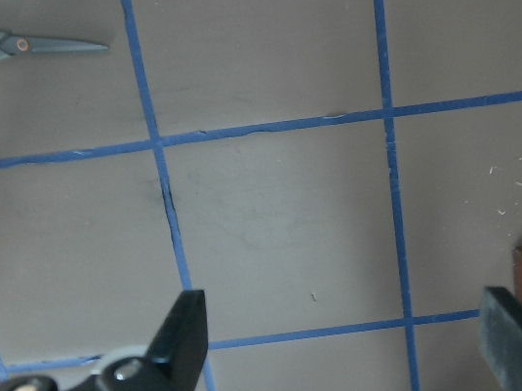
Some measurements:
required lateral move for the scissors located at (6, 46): left
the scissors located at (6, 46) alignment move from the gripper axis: 12.2 inches to the left and 4.3 inches up
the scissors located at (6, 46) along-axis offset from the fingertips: 11.8 inches
